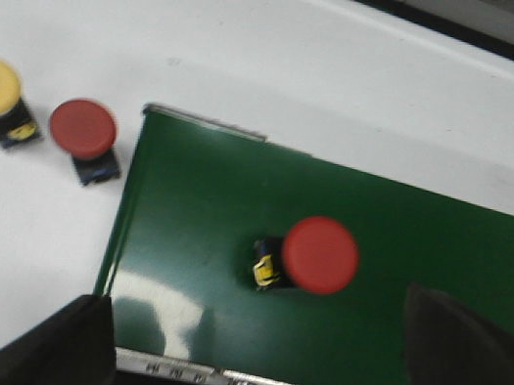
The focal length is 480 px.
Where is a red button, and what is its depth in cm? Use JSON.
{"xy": [319, 251], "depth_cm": 21.2}
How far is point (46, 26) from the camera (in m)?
0.369
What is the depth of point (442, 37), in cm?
44.8
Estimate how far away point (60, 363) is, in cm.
8.4
